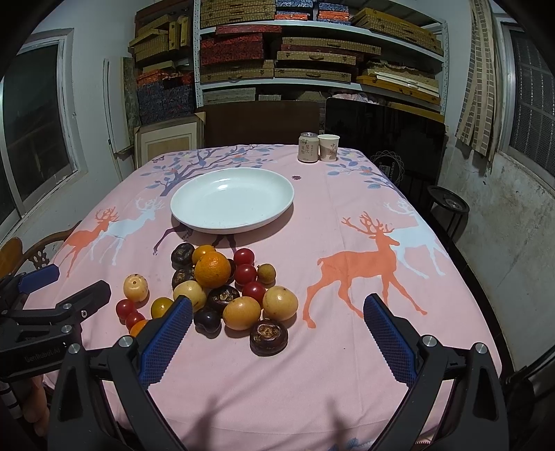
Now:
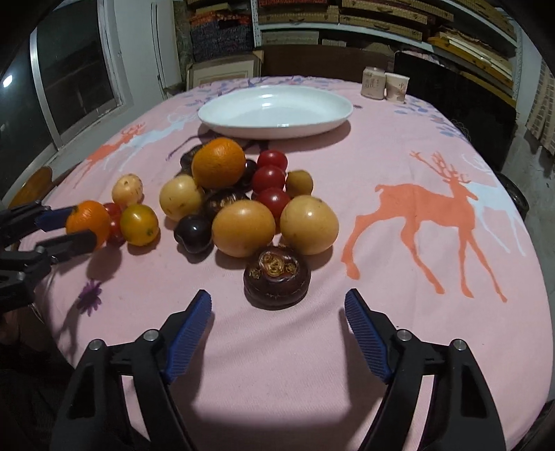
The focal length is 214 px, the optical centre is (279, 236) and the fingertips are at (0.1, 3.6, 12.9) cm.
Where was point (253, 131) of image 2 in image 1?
[223, 231]
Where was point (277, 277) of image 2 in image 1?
[270, 338]
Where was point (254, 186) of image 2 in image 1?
[236, 279]
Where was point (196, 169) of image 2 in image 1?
[199, 277]
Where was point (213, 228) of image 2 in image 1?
[225, 317]
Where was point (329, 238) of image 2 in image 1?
[294, 310]
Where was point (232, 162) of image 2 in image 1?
[224, 271]
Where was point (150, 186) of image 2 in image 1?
[150, 282]
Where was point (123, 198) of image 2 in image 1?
[136, 296]
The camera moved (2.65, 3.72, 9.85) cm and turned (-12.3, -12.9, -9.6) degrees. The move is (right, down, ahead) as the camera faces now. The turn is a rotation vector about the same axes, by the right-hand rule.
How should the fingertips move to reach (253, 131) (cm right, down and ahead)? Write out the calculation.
In image 1: (223, 231)
Lens distortion: too large to triangulate
Estimated depth ≈ 23.4 cm
Right of the camera ≈ -3.1 cm
Down from the camera ≈ -12.6 cm
From the fingertips = (right, down, depth) - fingertips = (-3.1, -12.6, 23.4) - (0.1, 3.6, 12.9) = (-3.2, -16.2, 10.5) cm
Would the fingertips close on that exact spot? no
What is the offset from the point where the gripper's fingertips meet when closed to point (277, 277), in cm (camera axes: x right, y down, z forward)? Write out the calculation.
In image 1: (270, 338)
Lens distortion: too large to triangulate
Estimated depth ≈ 12.4 cm
Right of the camera = (x - centre x) × depth / focal length = (277 - 279) × 12.4 / 214 = -0.1 cm
Down from the camera = (y - centre y) × depth / focal length = (277 - 236) × 12.4 / 214 = 2.4 cm
From the fingertips = (right, down, depth) - fingertips = (-0.1, 2.4, 12.4) - (0.1, 3.6, 12.9) = (-0.2, -1.2, -0.5) cm
Would the fingertips close on that exact spot? maybe
